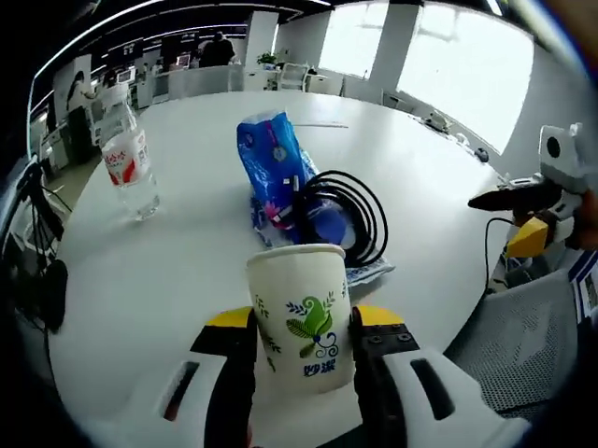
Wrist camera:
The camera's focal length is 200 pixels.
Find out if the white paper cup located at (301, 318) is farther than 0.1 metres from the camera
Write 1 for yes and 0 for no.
0
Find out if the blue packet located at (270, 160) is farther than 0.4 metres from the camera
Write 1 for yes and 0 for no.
0
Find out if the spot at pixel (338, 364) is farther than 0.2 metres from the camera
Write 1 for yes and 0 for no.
0
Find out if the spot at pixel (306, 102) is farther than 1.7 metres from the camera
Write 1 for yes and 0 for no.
0
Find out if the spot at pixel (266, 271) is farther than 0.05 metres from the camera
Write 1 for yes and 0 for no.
1
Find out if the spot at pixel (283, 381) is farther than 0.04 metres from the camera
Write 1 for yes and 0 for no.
1
